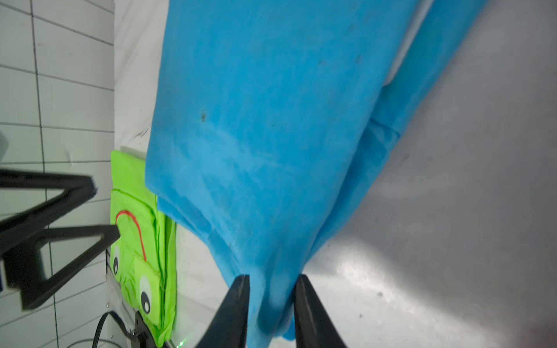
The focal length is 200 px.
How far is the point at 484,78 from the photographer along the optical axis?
0.081 meters

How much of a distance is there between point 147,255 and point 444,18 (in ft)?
1.135

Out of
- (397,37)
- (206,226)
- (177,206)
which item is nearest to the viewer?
(397,37)

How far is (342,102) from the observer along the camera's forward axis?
0.092 metres

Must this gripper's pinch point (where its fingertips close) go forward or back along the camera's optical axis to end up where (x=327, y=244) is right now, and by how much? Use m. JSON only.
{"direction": "forward", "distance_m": 0.032}

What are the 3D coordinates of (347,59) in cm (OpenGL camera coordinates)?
(3.5, 4.9, -9.0)

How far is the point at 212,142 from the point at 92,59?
421 mm

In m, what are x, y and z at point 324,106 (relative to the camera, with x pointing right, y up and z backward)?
(0.026, 0.031, -0.097)

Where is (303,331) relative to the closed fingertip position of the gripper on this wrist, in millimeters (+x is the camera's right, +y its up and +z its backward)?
(10, 2, 30)

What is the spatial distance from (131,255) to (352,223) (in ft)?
1.093

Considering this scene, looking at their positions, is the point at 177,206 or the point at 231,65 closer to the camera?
the point at 231,65

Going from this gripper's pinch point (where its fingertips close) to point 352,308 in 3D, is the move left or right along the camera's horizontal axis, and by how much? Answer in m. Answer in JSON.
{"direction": "right", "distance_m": 0.048}

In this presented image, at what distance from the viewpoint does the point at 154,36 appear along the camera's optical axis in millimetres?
261

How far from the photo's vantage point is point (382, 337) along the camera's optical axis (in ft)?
0.364

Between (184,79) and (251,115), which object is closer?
(251,115)

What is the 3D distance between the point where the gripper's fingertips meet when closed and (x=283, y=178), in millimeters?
51

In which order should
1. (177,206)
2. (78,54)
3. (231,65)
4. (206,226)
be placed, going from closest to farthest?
(231,65), (206,226), (177,206), (78,54)

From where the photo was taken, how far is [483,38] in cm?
8.0

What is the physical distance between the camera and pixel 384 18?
84 millimetres

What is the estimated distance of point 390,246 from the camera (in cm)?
10.6

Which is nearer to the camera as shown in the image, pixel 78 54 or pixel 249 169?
pixel 249 169

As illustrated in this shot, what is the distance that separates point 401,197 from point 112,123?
0.535 meters

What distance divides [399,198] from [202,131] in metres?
0.143

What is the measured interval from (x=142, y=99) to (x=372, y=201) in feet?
1.103

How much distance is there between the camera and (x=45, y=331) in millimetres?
401

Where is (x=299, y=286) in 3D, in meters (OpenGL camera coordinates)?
(0.011, -0.045, -0.083)

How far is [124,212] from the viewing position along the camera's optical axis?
0.313 meters
